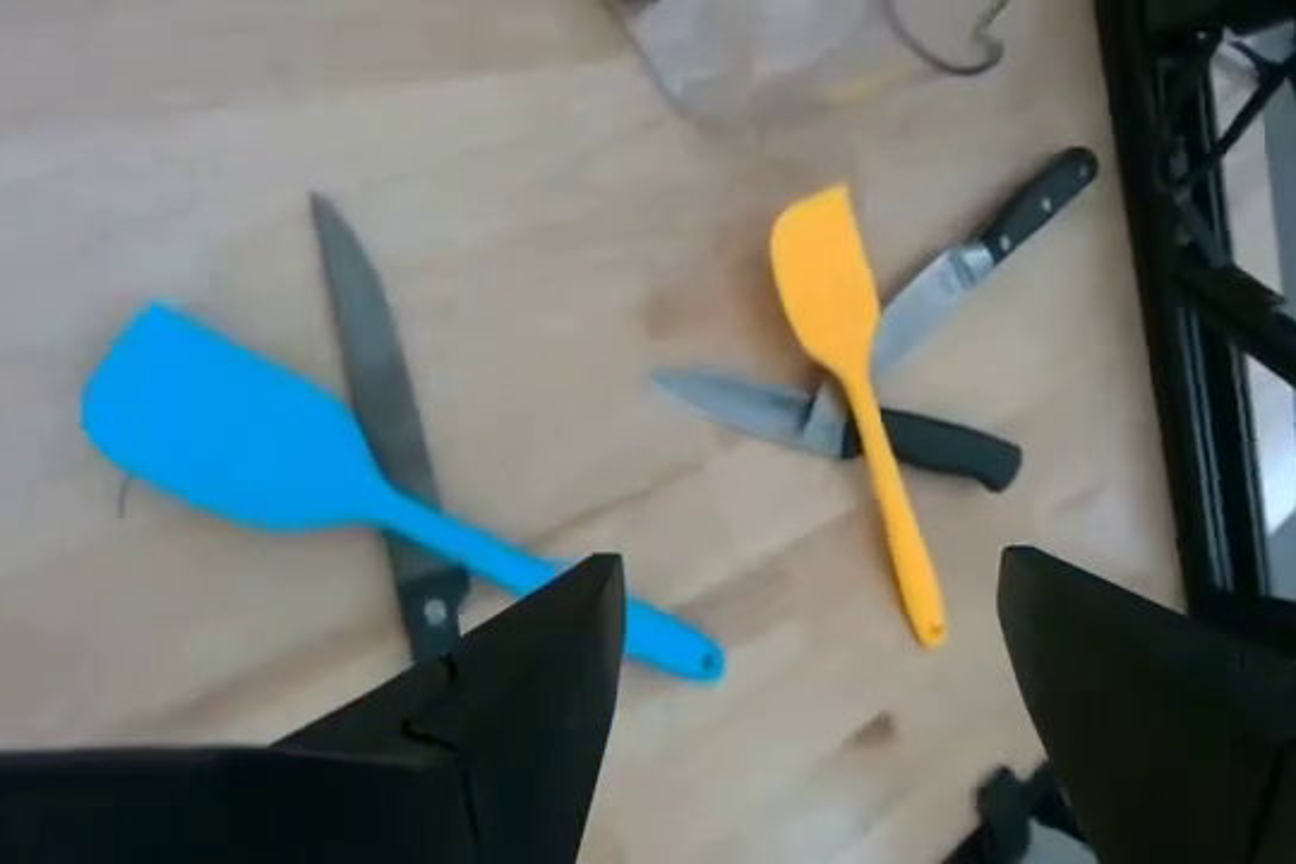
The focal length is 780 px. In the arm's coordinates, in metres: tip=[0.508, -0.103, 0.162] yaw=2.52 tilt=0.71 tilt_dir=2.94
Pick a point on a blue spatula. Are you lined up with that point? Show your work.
Blue spatula: pixel (246, 445)
Spot straight below the gripper: (446, 471)
Offset right in the image ≈ -0.053 m
Offset up in the image ≈ 0.012 m
Image right, in the arm's axes = (cos(yaw), sin(yaw)) = (cos(2.52), sin(2.52)) = (-0.813, 0.582)
Image up, in the arm's axes = (-sin(yaw), cos(yaw)) = (-0.582, -0.813)
Move = offset right × image right + offset up × image up = -0.053 × (-0.813, 0.582) + 0.012 × (-0.582, -0.813) = (0.036, -0.041) m
New position = tip + move = (0.508, -0.103) + (0.036, -0.041) = (0.544, -0.144) m
Length of the move = √(0.036² + (-0.041)²) = 0.055 m
Lined up (within 0.02 m)? 0.055 ≥ 0.02, so no
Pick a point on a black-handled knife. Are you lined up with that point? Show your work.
Black-handled knife: pixel (382, 411)
Spot straight below the gripper: (446, 471)
Offset right in the image ≈ -0.018 m
Offset up in the image ≈ 0.018 m
Image right, in the arm's axes = (cos(yaw), sin(yaw)) = (cos(2.52), sin(2.52)) = (-0.813, 0.582)
Image up, in the arm's axes = (-sin(yaw), cos(yaw)) = (-0.582, -0.813)
Move = offset right × image right + offset up × image up = -0.018 × (-0.813, 0.582) + 0.018 × (-0.582, -0.813) = (0.004, -0.025) m
New position = tip + move = (0.508, -0.103) + (0.004, -0.025) = (0.512, -0.128) m
Length of the move = √(0.004² + (-0.025)²) = 0.025 m
Lined up (within 0.02 m)? 0.025 ≥ 0.02, so no
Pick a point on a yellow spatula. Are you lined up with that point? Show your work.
Yellow spatula: pixel (848, 361)
Spot straight below the gripper: (446, 471)
Offset right in the image ≈ 0.142 m
Offset up in the image ≈ 0.034 m
Image right, in the arm's axes = (cos(yaw), sin(yaw)) = (cos(2.52), sin(2.52)) = (-0.813, 0.582)
Image up, in the arm's axes = (-sin(yaw), cos(yaw)) = (-0.582, -0.813)
Move = offset right × image right + offset up × image up = 0.142 × (-0.813, 0.582) + 0.034 × (-0.582, -0.813) = (-0.135, 0.055) m
New position = tip + move = (0.508, -0.103) + (-0.135, 0.055) = (0.373, -0.048) m
Length of the move = √((-0.135)² + 0.055²) = 0.146 m
Lined up (within 0.02 m)? 0.146 ≥ 0.02, so no
